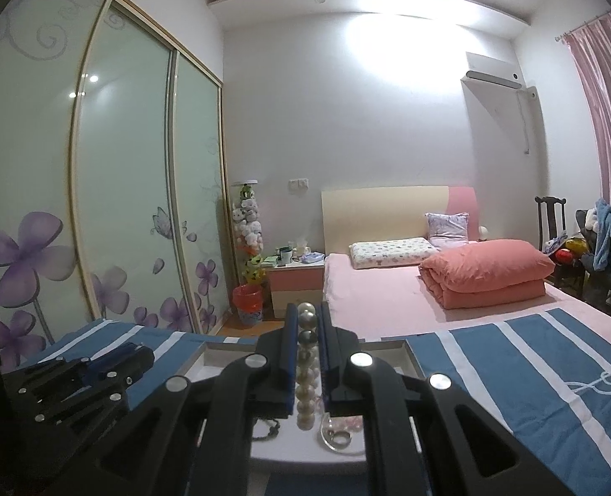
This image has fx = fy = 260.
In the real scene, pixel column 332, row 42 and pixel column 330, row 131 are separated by 3.3ft, point to point.
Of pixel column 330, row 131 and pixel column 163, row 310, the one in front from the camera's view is pixel column 163, row 310.
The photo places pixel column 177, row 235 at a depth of 5.0ft.
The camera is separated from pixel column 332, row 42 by 6.4ft.
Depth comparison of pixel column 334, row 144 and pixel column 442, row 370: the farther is pixel column 334, row 144.
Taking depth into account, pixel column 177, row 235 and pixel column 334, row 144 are 5.0ft apart.
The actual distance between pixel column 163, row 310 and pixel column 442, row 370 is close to 4.9ft.
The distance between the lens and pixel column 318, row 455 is 0.6ft.
